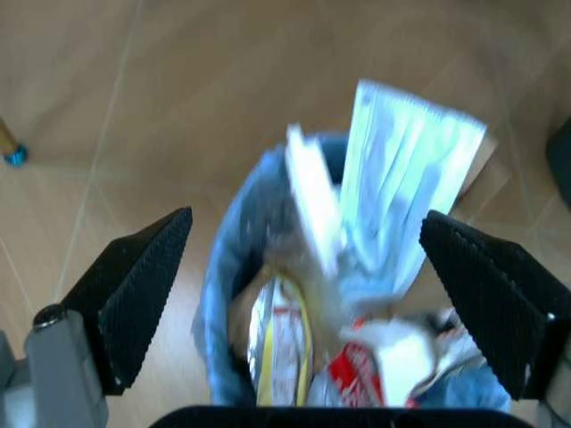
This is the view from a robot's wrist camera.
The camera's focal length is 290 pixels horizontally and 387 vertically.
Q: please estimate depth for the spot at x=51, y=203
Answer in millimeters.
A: Somewhere near 469 mm.
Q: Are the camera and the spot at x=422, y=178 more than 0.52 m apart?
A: No.
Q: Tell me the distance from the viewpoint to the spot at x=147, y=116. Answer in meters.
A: Estimated at 0.529 m.
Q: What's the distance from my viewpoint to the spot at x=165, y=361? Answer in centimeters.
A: Roughly 41.9 cm.
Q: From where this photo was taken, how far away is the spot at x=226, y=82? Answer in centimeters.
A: It's 56.7 cm away.
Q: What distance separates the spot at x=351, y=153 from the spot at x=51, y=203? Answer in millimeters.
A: approx 489 mm
